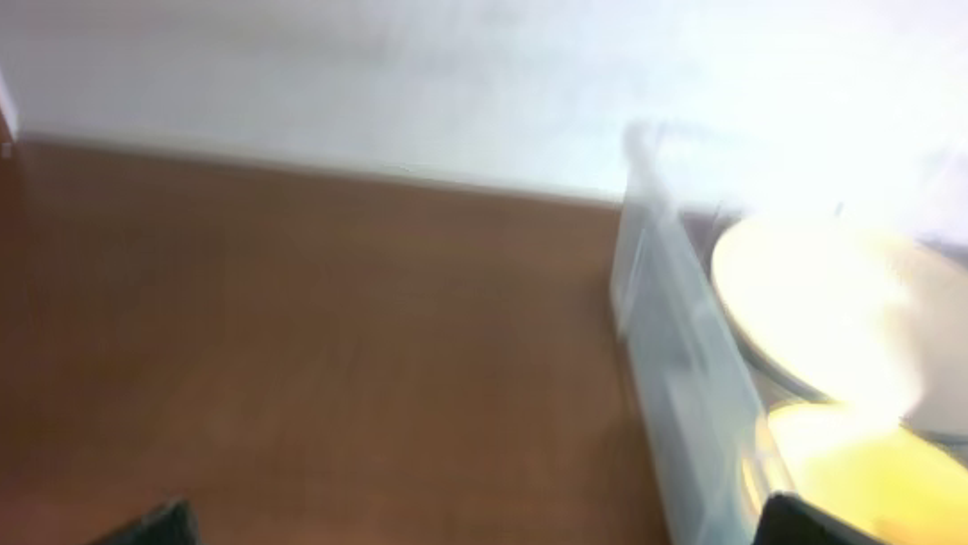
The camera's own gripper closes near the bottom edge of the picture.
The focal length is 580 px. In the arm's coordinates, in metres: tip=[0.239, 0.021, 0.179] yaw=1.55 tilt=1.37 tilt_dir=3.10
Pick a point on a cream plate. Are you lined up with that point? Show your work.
Cream plate: pixel (879, 324)
Going straight down, the gripper lands: below the picture
Gap right in the picture ≈ 0.307 m
Gap up in the picture ≈ 0.282 m
Picture right, in the arm's axes = (cos(yaw), sin(yaw)) = (cos(1.55), sin(1.55)) = (0.021, 1.000)
Picture up, in the arm's axes = (-sin(yaw), cos(yaw)) = (-1.000, 0.021)
Move = gap right × picture right + gap up × picture up = 0.307 × (0.021, 1.000) + 0.282 × (-1.000, 0.021) = (-0.276, 0.313) m
New position = tip + move = (0.239, 0.021) + (-0.276, 0.313) = (-0.037, 0.334) m
Distance to move = √((-0.276)² + 0.313²) = 0.417 m
Lined up (within 0.02 m)? 0.417 ≥ 0.02, so no
